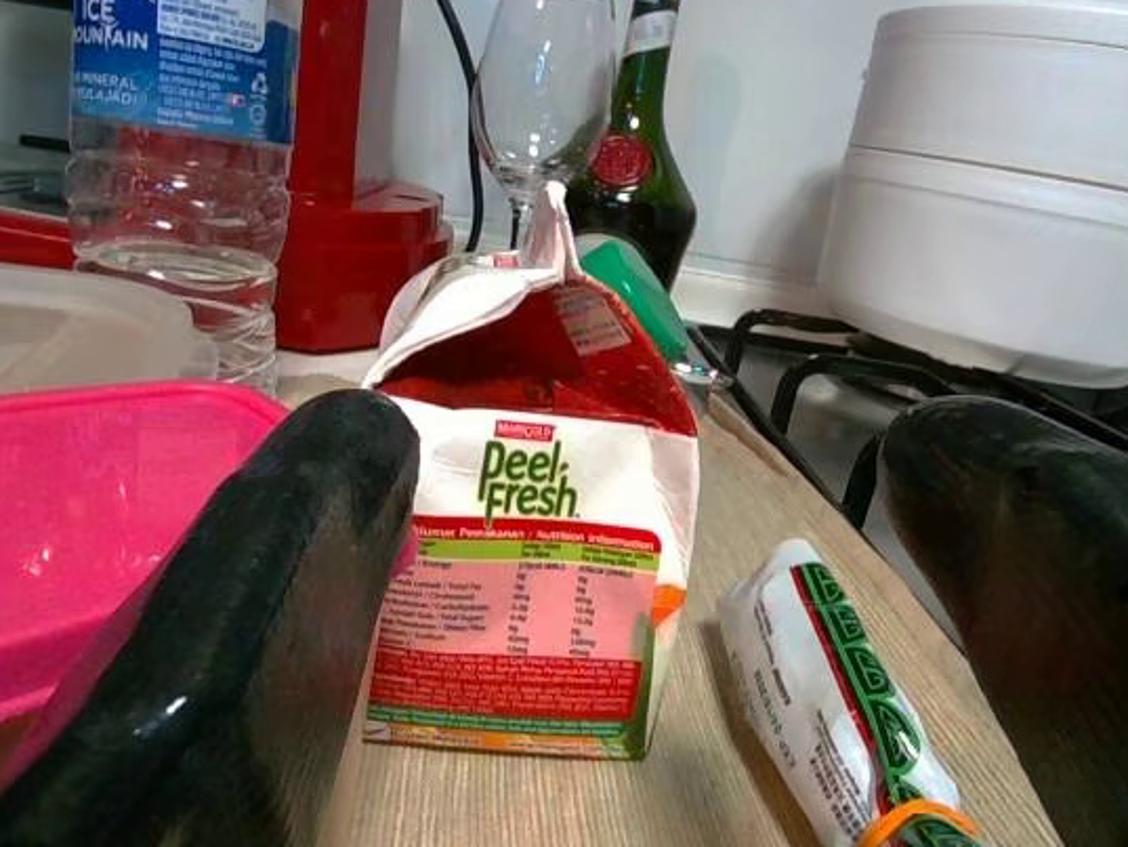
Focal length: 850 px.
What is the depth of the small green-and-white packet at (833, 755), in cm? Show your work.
Physical span ≈ 2.6 cm
Opposite edges: (787, 785), (911, 706)
Span in the image = √((911 − 787)² + (785 − 706)²) = 147 px
Distance from the camera = focal length × physical span ÷ span in the image = 850 × 2.6 ÷ 147 = 15.0 cm
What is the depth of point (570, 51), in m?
0.446
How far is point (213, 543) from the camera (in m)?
0.064
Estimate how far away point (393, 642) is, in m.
0.150
